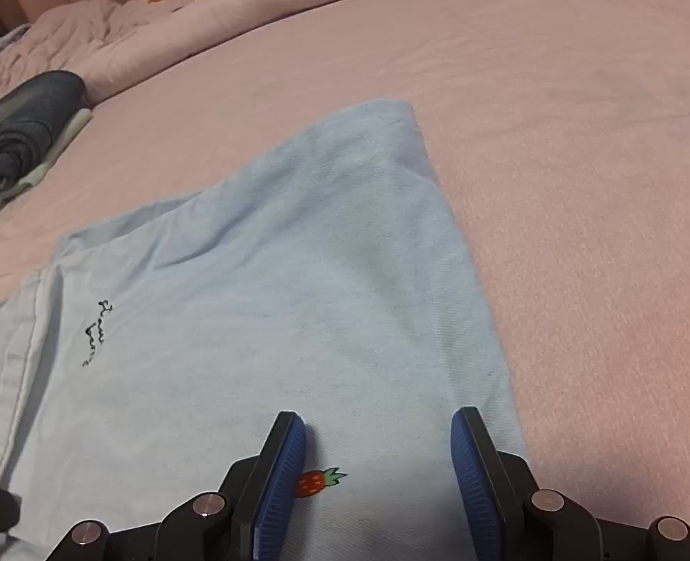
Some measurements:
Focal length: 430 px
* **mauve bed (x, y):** (629, 169)
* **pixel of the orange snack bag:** can't see any orange snack bag
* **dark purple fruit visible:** no
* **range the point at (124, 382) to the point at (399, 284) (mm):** 114
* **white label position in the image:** not in the image
